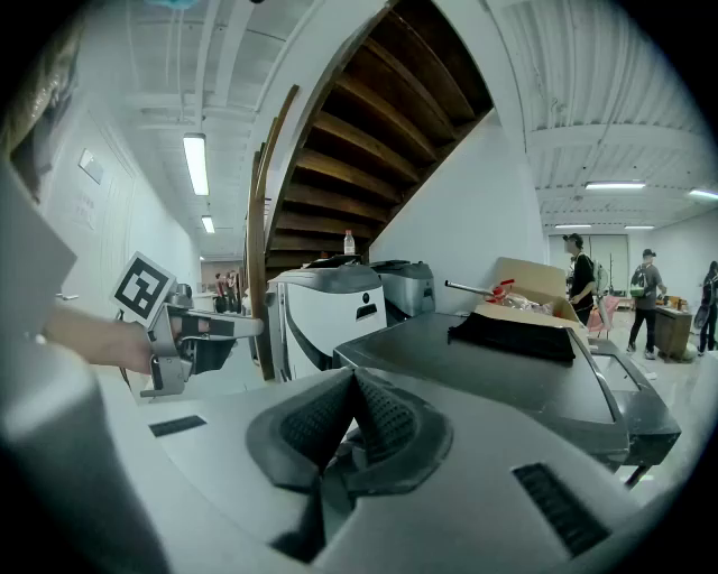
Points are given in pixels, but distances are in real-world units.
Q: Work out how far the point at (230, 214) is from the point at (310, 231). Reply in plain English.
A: The point at (310, 231) lies at a distance from the point at (230, 214) of about 10.1 feet.
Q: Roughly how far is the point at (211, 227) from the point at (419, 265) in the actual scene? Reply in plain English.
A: The actual distance between the point at (211, 227) and the point at (419, 265) is close to 14.4 feet.
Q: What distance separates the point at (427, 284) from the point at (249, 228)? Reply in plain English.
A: The straight-line distance between the point at (427, 284) and the point at (249, 228) is 5.4 feet.
